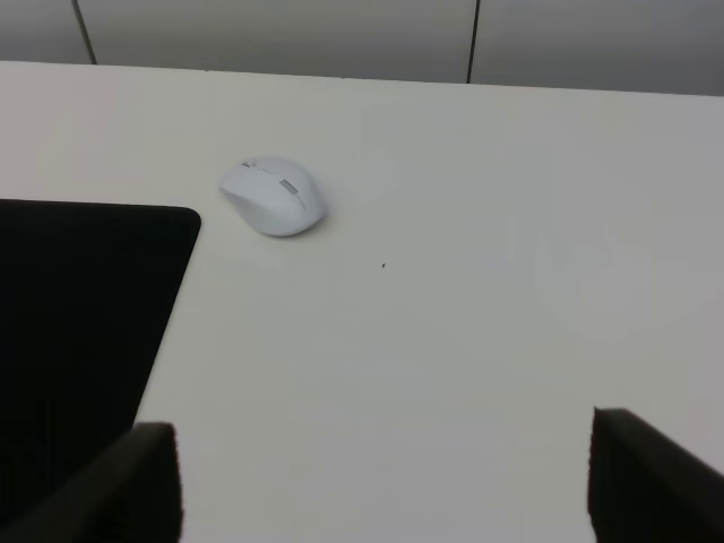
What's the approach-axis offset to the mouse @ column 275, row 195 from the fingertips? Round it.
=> Approximately 16 in.
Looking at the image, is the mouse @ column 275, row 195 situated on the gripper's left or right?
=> The answer is left.
